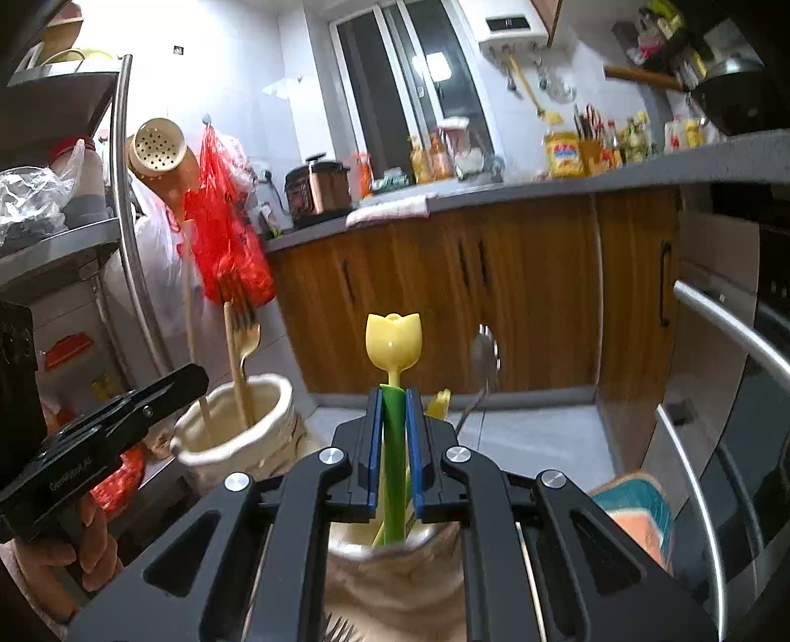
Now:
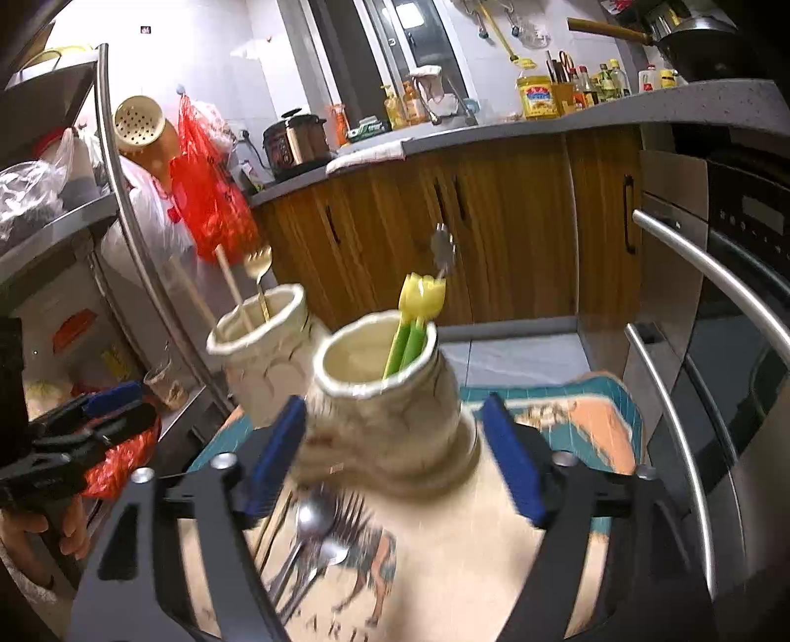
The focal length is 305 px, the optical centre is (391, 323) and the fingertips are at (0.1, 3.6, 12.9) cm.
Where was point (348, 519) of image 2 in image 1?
[331, 640]
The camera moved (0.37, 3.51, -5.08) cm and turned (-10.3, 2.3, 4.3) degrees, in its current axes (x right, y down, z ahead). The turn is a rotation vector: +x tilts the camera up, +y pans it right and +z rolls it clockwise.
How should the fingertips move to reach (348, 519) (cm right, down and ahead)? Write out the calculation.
Same point in image 1: (331, 640)
Lens distortion: too large to triangulate
Depth by eye ~ 20.0 cm
Right of the camera ~ -3.4 cm
Down from the camera ~ 15.2 cm
Offset = (right, down, depth) - fingertips = (-3.4, 15.2, 20.0) - (0.1, 3.6, 12.9) = (-3.5, 11.6, 7.1) cm
Would the fingertips close on that exact spot? no
